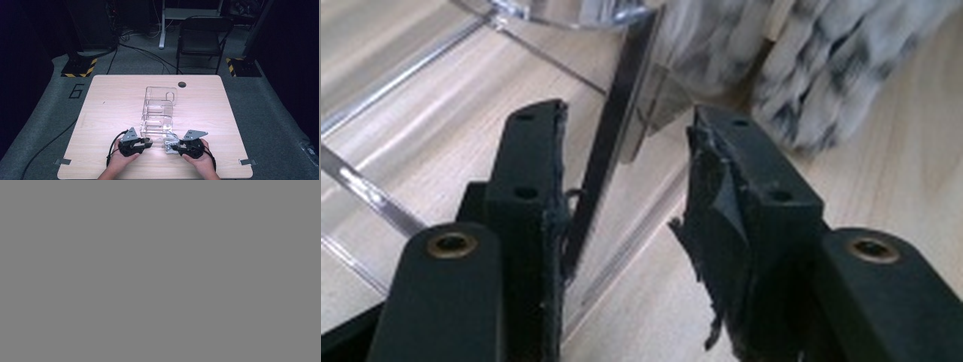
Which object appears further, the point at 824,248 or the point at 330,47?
the point at 330,47

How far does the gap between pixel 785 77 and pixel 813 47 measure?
1.2 cm

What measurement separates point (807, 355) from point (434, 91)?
0.127 m

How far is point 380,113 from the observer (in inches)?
6.15

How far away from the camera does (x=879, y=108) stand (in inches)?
8.11

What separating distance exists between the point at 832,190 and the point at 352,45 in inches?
5.83

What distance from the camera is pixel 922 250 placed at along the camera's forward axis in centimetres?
17.5

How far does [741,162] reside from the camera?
85mm

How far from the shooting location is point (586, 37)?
193 mm

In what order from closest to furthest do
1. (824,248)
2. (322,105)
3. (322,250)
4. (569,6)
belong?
1. (824,248)
2. (322,250)
3. (322,105)
4. (569,6)

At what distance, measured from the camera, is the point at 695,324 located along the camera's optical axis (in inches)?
5.70

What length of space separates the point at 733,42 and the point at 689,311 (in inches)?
3.06

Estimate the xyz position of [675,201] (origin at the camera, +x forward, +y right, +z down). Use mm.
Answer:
(164, 9, 5)

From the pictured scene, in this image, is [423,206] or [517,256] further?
[423,206]

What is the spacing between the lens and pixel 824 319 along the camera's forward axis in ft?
0.238

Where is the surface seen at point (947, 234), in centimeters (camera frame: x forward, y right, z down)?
(18.1, 8.6, 1.5)

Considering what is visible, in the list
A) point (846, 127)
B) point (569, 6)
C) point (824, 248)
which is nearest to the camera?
point (824, 248)

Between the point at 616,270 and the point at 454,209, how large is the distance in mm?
43

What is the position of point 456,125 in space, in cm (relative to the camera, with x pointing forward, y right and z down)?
(16.0, -5.1, -1.6)

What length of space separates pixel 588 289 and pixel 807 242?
0.076 m

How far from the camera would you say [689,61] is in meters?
0.182

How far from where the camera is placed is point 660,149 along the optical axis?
173 millimetres

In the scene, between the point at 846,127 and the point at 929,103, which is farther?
the point at 929,103
